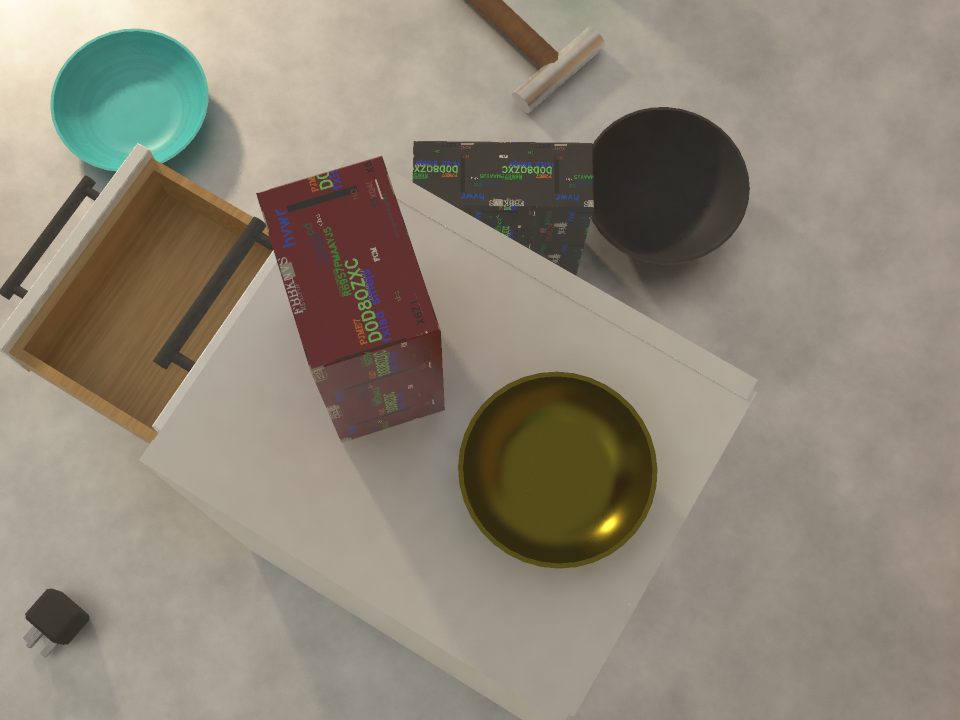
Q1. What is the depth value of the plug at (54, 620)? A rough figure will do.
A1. 1.2 meters

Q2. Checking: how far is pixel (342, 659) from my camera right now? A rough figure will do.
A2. 1.2 meters

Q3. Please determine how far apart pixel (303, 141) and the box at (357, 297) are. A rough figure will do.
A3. 0.7 meters

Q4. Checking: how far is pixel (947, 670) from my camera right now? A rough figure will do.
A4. 1.2 meters

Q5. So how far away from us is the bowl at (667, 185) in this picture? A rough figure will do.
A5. 1.3 meters

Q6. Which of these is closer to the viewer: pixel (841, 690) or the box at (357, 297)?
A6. The box at (357, 297)

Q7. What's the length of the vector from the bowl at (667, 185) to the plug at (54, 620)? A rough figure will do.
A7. 0.7 meters

